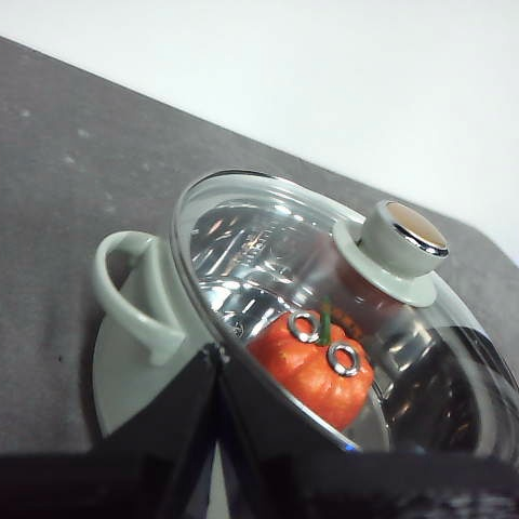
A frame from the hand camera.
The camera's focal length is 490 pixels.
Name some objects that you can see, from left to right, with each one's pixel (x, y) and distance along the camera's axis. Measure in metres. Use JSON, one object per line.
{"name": "silver metal ring", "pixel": [311, 337], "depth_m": 0.302}
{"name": "orange pumpkin", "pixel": [334, 378], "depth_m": 0.288}
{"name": "silver metal ring", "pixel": [338, 368], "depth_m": 0.293}

